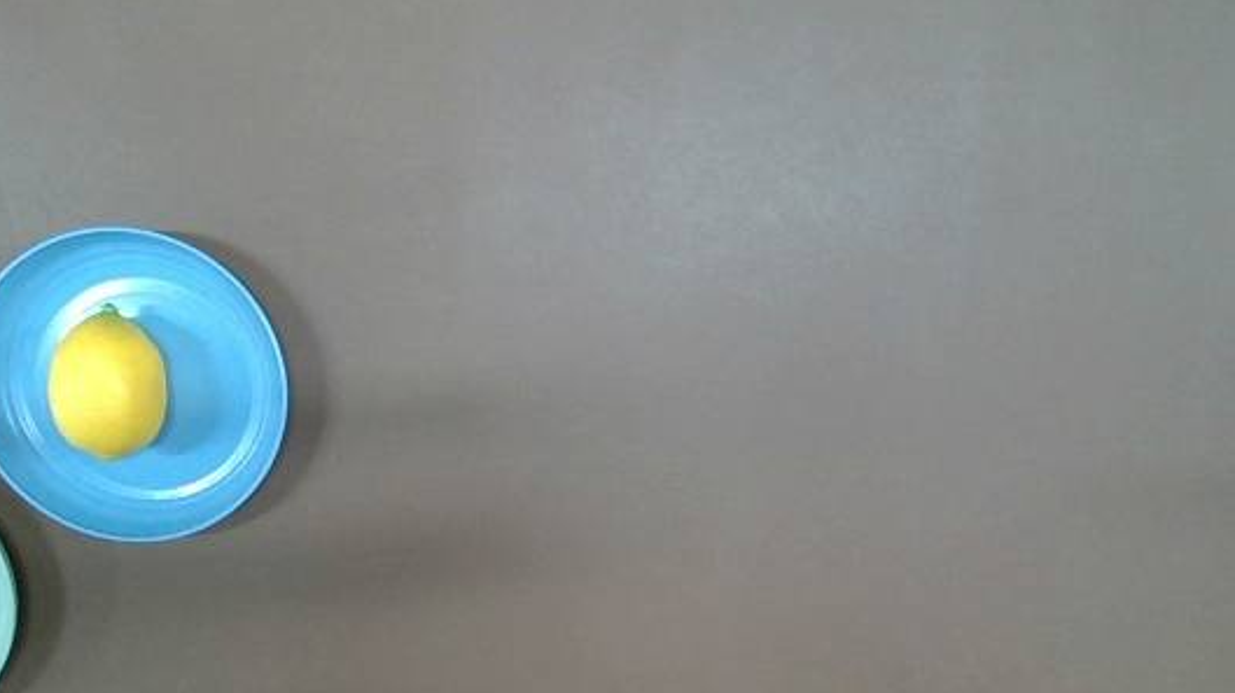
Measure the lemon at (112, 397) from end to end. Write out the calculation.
Real span ≈ 8.1 cm
Endpoints: (76, 325), (138, 448)
Apparent span = sqrt((138 - 76)^2 + (448 - 325)^2) = 138 px
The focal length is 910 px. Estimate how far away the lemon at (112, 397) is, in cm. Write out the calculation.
Depth = focal length * real span / apparent span = 910 * 8.1 / 138 = 53.4 cm
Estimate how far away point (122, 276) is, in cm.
57.0
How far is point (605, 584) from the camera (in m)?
0.62
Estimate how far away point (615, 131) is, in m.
0.57
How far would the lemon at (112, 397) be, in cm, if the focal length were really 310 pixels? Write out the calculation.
Depth = focal length * real span / apparent span = 310 * 8.1 / 138 = 18.2 cm
